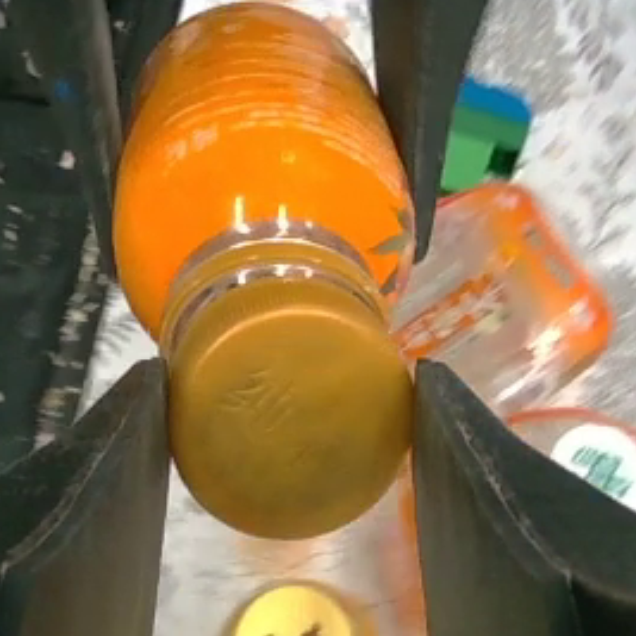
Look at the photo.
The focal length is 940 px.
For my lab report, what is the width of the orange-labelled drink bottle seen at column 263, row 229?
Something like 5.6 centimeters.
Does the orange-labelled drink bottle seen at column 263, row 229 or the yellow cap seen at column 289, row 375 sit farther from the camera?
The orange-labelled drink bottle, it's more distant.
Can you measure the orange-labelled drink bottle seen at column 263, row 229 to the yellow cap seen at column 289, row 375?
It comes to 3.2 centimeters.
